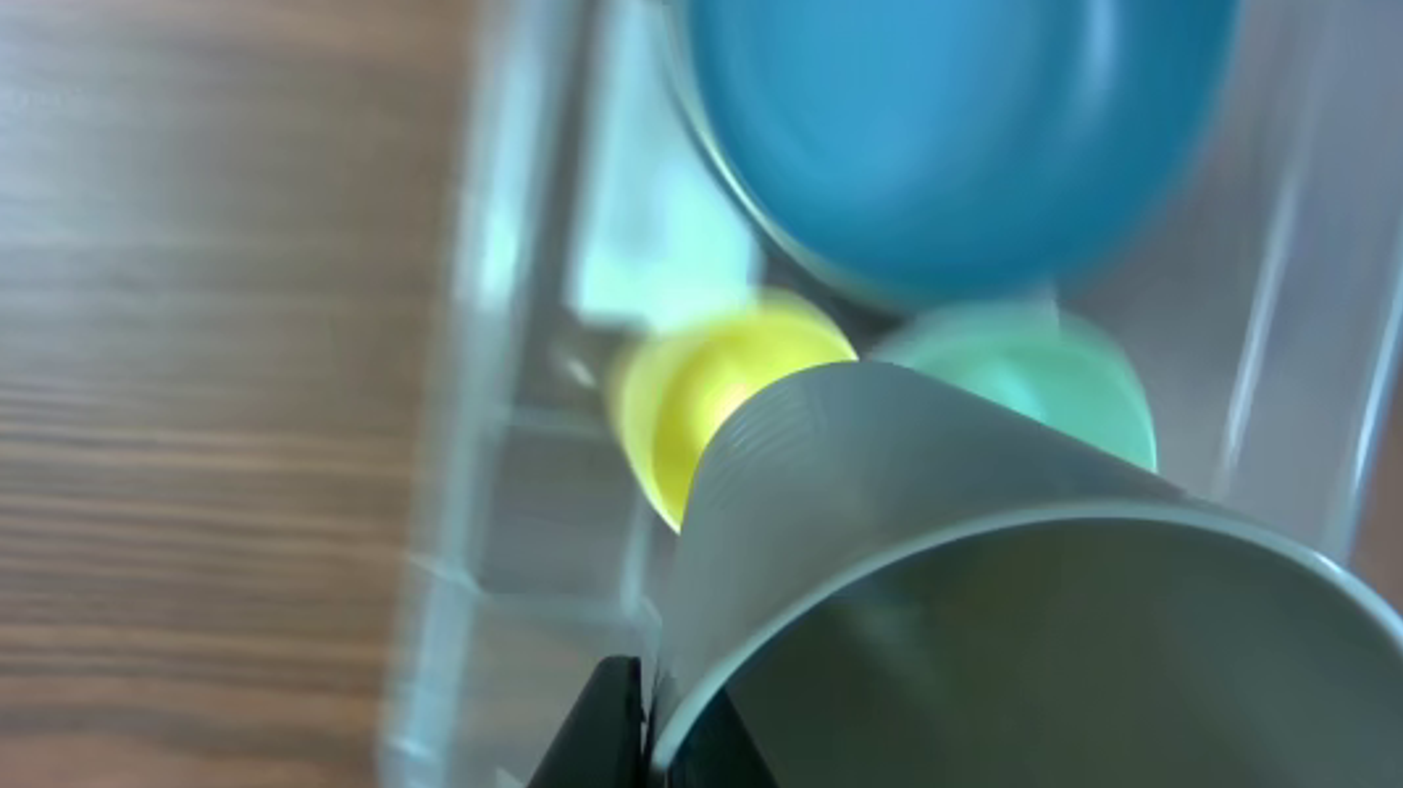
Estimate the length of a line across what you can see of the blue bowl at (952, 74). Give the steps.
True size: about 18.6 cm
Edges: (692, 115), (1207, 115)
Size in the image = 1207 - 692 = 515 px
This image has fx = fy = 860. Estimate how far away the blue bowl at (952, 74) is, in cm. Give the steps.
Depth = focal length * true size / size in the image = 860 * 18.6 / 515 = 31.1 cm
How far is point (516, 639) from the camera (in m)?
0.33
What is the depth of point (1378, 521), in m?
0.43
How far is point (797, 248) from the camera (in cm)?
29.5
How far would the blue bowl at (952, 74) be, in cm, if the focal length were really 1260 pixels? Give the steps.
Depth = focal length * true size / size in the image = 1260 * 18.6 / 515 = 45.5 cm
